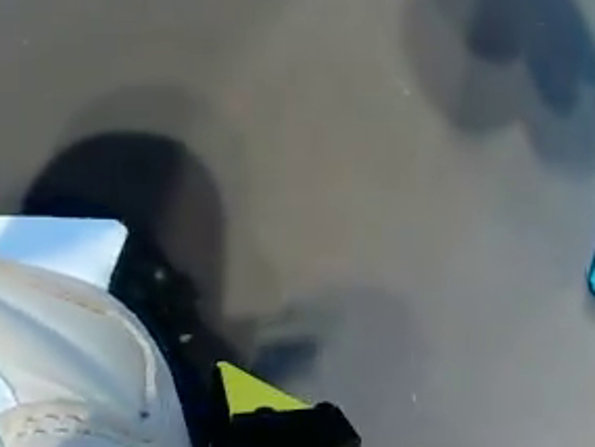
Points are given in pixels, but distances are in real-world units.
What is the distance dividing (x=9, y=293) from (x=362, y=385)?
144 mm

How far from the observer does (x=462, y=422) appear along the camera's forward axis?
19.8cm

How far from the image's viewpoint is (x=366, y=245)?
17.0 cm

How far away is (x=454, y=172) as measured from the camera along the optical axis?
0.18 metres

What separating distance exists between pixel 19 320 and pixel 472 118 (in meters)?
0.19

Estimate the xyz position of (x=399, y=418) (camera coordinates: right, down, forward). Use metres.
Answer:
(0.051, 0.087, 0.184)

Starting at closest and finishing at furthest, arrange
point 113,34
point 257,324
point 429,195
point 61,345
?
1. point 61,345
2. point 113,34
3. point 257,324
4. point 429,195

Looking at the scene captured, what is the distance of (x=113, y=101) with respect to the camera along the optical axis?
13.6cm

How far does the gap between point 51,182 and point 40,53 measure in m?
0.05

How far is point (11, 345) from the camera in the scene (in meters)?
0.06

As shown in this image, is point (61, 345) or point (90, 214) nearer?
point (61, 345)

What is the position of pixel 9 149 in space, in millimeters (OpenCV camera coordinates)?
(-97, -25, 125)

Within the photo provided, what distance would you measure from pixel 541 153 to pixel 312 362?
0.506ft

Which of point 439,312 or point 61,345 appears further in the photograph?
point 439,312

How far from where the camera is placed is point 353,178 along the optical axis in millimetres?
166

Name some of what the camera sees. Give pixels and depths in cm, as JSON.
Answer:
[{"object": "white heel collar", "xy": [51, 383], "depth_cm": 6.1}]

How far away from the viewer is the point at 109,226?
12.1 centimetres

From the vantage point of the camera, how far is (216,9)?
5.72 inches
